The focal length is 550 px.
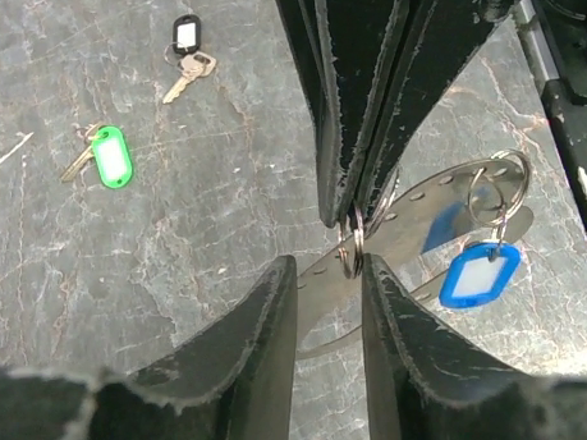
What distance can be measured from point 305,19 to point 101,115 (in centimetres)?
31.5

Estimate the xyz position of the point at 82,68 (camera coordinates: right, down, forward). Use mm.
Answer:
(-163, -118, 438)

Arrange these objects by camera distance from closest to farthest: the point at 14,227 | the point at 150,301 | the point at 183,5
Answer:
1. the point at 150,301
2. the point at 14,227
3. the point at 183,5

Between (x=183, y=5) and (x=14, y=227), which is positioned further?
(x=183, y=5)

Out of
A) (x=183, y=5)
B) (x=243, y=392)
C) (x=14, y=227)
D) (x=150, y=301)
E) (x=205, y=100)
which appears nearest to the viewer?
(x=243, y=392)

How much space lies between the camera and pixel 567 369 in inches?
11.48

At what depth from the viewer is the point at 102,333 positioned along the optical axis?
1.088ft

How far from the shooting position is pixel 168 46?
43.9 centimetres

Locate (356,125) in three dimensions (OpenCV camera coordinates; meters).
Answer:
(0.014, -0.021, 0.123)

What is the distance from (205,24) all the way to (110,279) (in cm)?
22.3

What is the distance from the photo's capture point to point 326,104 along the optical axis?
143 millimetres

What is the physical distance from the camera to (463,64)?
0.110 meters

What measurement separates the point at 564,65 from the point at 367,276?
0.333 metres

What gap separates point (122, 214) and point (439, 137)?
0.218 meters

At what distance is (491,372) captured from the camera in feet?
0.247

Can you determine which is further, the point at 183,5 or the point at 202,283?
the point at 183,5

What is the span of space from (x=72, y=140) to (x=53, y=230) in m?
0.073

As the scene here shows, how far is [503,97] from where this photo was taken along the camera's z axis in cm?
38.3

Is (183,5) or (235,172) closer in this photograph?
(235,172)

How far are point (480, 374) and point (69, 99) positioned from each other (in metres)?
0.414

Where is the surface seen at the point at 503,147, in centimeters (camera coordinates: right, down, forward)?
(14.2, -4.9, 36.3)

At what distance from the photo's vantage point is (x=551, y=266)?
0.320m

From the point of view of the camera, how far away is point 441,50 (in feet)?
0.349
